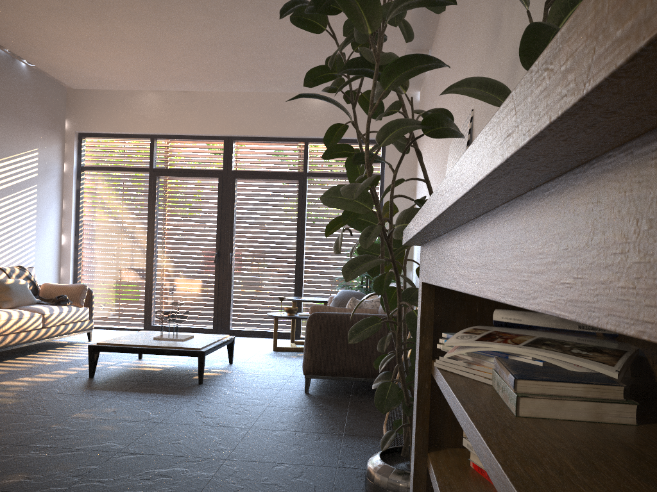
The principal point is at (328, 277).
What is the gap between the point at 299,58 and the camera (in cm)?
645

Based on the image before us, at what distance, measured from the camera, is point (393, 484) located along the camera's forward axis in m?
1.88

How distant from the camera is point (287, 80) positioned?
7.22m

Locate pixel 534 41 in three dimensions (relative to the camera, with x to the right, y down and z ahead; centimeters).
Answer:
(44, -51, 122)

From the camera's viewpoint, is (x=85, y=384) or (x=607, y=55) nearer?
(x=607, y=55)

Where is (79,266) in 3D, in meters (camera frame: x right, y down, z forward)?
(-3.73, -0.17, 8.51)

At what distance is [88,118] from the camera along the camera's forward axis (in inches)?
327

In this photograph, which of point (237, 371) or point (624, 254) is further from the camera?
point (237, 371)

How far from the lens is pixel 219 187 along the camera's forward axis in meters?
8.28

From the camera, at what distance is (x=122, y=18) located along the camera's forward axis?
5563 millimetres

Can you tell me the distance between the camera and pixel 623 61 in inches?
7.0

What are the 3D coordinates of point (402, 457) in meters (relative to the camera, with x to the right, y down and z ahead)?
(0.28, 0.69, 2.16)

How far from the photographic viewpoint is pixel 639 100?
0.70ft

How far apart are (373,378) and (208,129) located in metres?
5.02

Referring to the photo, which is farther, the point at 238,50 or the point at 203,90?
the point at 203,90

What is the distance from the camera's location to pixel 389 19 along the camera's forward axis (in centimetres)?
166

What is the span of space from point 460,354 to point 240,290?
287 inches

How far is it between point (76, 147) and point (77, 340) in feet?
9.90

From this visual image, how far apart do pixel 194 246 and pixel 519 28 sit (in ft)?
22.1

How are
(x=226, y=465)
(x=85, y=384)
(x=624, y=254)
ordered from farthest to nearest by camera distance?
(x=85, y=384) → (x=226, y=465) → (x=624, y=254)

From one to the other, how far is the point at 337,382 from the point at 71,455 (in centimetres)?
267

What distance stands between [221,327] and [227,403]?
4091 mm

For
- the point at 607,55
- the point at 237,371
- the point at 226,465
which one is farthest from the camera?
the point at 237,371
